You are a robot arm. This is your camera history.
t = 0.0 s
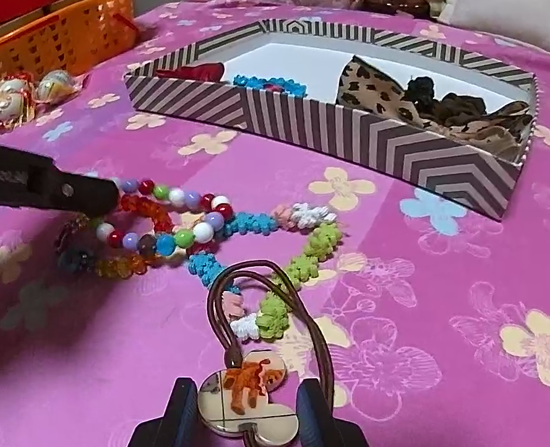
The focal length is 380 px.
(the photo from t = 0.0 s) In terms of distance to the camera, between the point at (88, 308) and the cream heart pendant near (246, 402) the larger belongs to the point at (88, 308).
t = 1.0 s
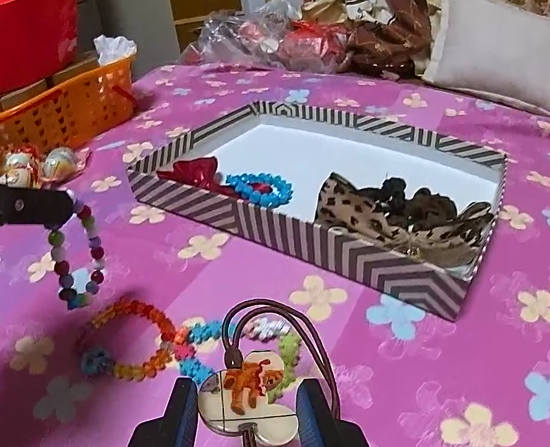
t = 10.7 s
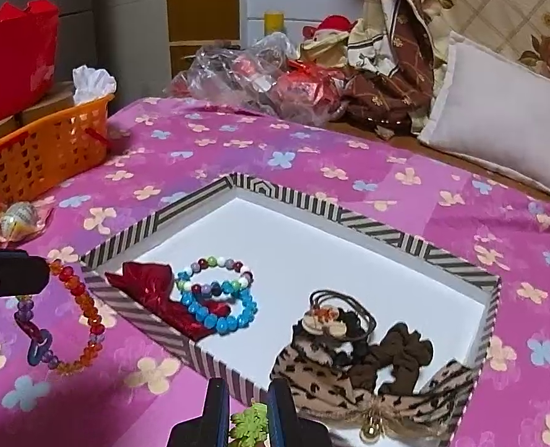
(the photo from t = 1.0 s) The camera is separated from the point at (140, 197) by 37 cm.
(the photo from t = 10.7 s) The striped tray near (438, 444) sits 19 cm from the camera.
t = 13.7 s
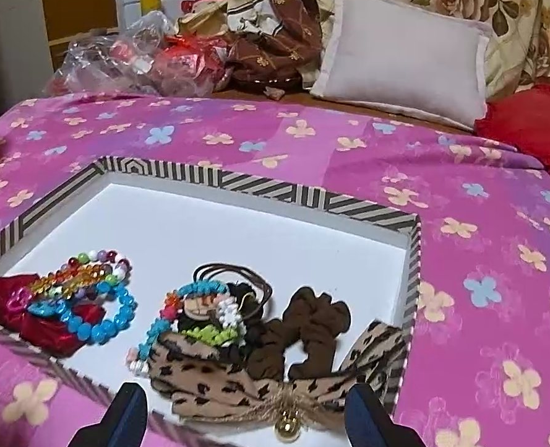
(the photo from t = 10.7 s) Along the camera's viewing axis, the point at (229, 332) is 29 cm out.
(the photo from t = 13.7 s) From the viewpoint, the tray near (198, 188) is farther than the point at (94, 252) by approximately 7 cm.
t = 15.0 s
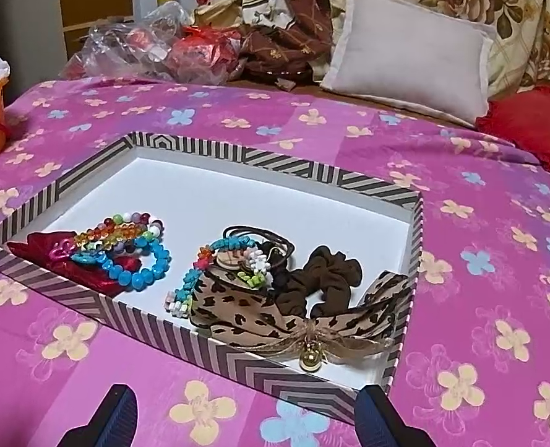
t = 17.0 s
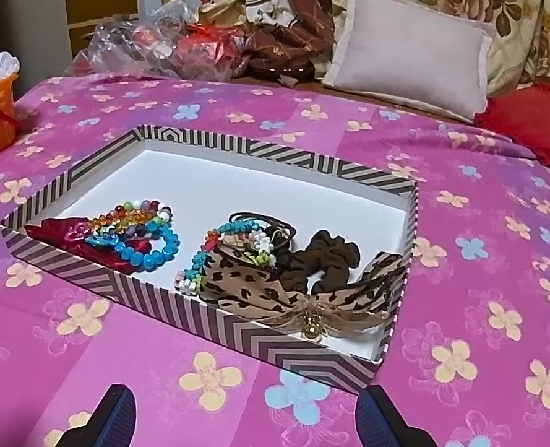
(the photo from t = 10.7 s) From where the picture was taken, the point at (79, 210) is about 45 cm away.
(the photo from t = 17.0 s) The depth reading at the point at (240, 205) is 36 cm.
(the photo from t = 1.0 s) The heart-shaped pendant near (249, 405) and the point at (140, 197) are 31 cm apart.
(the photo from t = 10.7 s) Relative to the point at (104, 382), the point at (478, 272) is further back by 8 cm.
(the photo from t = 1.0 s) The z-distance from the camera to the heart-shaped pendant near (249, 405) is 11 cm.
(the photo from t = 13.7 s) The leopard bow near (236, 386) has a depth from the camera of 18 cm.
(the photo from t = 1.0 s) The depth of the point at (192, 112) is 63 cm.
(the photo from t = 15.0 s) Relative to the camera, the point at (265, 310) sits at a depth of 22 cm.
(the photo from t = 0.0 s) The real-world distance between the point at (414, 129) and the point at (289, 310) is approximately 12 cm.
